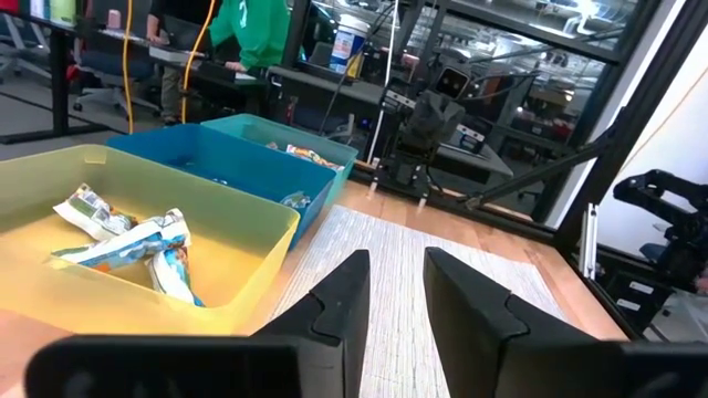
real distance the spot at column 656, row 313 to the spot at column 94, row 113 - 387.9 cm
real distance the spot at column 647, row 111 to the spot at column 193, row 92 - 206.9 cm
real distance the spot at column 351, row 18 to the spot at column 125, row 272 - 124.2 cm
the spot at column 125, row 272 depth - 32.5 cm
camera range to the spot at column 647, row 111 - 61.4 cm
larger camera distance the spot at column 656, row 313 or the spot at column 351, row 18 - the spot at column 351, row 18
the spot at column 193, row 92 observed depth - 202.8 cm
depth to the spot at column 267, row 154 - 57.8 cm
